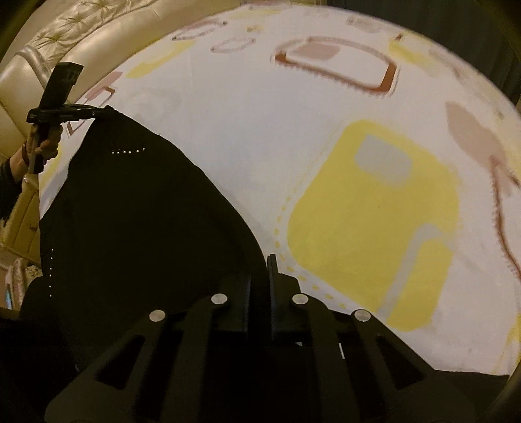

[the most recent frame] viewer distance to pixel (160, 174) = 20.7 cm
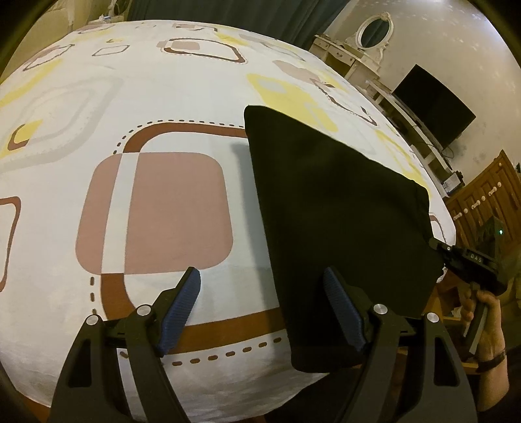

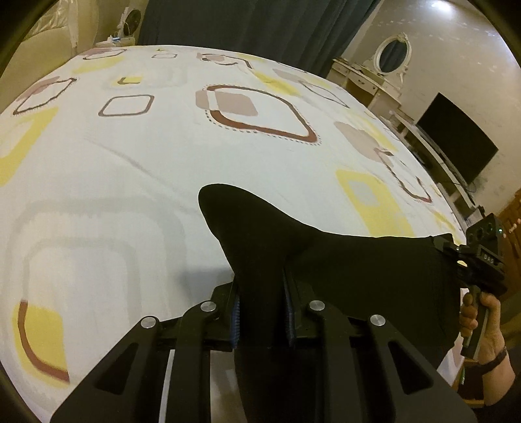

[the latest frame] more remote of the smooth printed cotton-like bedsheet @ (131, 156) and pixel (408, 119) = Pixel (408, 119)
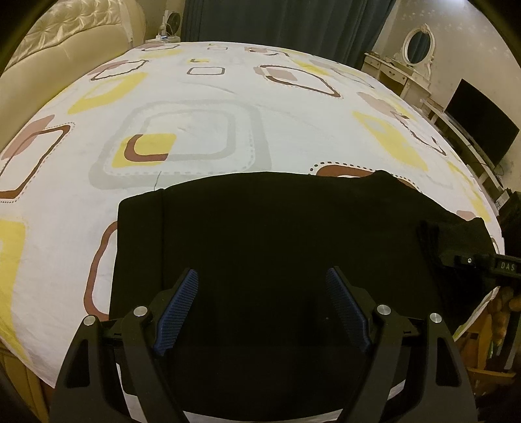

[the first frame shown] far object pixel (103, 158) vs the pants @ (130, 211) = Pixel (103, 158)
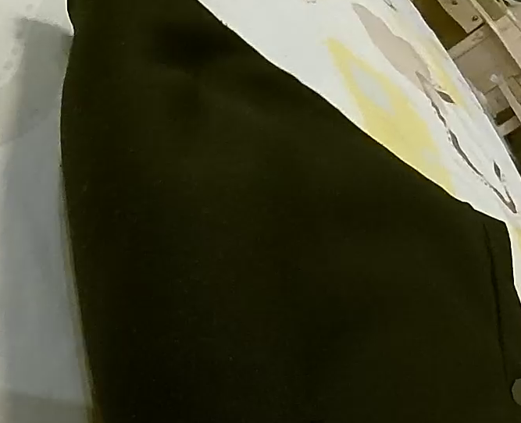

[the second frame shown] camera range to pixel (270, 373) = 11.1 cm
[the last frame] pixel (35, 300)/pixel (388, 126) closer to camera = Pixel (35, 300)
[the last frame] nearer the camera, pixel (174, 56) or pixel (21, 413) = Pixel (21, 413)
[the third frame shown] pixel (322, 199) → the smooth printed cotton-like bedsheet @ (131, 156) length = 26.6 cm
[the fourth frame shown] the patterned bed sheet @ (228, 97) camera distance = 33.3 cm
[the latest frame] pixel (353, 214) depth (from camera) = 18.6 cm
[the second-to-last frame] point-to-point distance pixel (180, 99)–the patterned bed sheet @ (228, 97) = 9.3 cm
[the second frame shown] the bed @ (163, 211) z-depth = 14.3 cm
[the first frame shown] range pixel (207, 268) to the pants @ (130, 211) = 11.6 cm
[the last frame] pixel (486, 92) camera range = 223.1 cm
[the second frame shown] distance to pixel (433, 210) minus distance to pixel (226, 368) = 32.7 cm
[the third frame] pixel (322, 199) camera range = 27.3 cm
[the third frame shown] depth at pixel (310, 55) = 209.8 cm
